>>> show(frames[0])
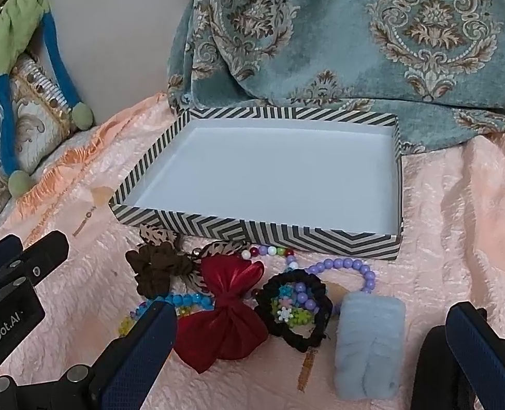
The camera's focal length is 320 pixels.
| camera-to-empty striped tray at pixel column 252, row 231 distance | 30.5 cm |
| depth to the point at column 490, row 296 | 19.9 cm |
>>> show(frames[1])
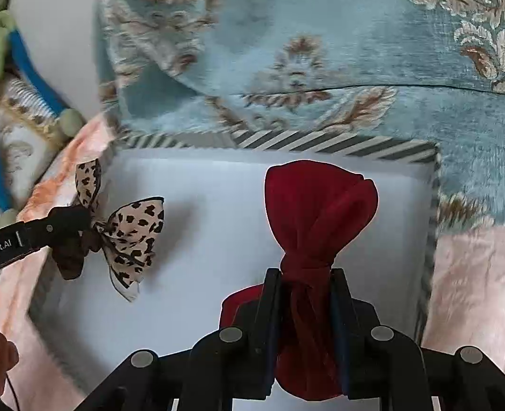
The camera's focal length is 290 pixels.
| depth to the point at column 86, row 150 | 42.6 cm |
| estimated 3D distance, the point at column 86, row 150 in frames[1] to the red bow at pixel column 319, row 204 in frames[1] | 45.0 cm |
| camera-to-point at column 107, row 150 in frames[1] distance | 30.7 cm |
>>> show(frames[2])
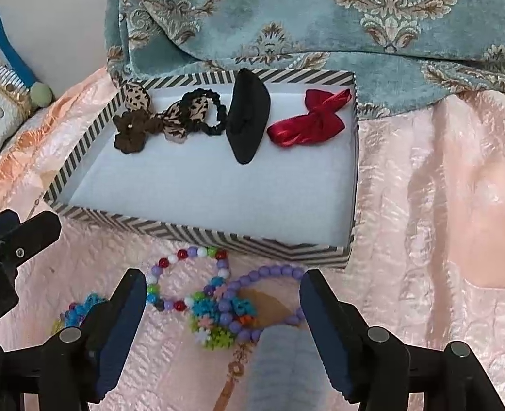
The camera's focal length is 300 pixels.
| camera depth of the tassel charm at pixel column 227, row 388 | 18.1 cm |
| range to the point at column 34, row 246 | 12.5 cm |
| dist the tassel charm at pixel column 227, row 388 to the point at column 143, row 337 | 8.2 cm |
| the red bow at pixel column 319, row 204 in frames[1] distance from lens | 11.0 cm |
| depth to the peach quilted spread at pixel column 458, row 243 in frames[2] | 19.7 cm |
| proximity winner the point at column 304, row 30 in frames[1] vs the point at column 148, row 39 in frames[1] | The point at column 304, row 30 in frames[1] |
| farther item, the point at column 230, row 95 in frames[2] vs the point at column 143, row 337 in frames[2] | The point at column 230, row 95 in frames[2] |
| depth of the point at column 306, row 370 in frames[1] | 8.9 cm |
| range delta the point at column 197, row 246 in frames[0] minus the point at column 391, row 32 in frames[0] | -6.5 cm |
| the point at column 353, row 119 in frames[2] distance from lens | 29.6 cm |
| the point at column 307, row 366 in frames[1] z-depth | 8.9 cm |
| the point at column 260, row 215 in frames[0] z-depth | 35.4 cm |
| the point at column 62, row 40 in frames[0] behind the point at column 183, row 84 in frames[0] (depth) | 12.0 cm |
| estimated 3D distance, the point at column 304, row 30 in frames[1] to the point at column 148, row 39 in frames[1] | 16.9 cm |
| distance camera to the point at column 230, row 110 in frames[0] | 48.3 cm |
